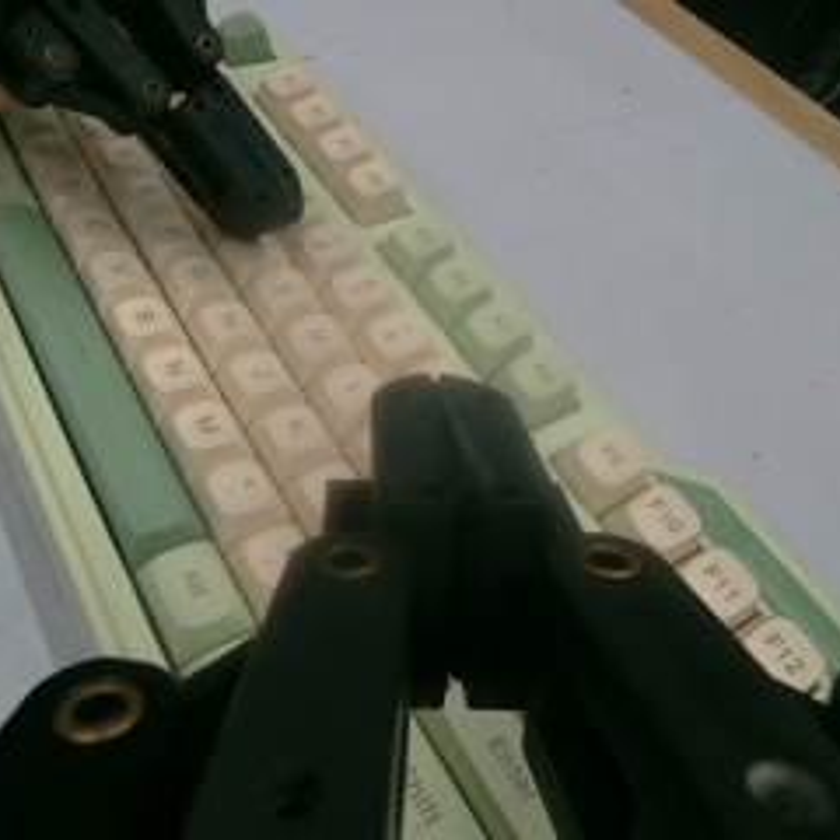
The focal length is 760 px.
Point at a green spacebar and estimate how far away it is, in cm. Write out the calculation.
Location: (155, 523)
Edge pixels: (54, 395), (117, 365)
Apparent size = √((117 - 54)² + (395 - 365)²) = 70 px
Real size ≈ 1.6 cm
Depth = focal length × real size / apparent size = 760 × 1.6 / 70 = 17.4 cm
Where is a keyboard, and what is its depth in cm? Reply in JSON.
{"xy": [190, 351], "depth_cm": 19.4}
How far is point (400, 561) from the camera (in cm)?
7.3
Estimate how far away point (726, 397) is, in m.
0.266
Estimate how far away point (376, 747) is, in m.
0.053
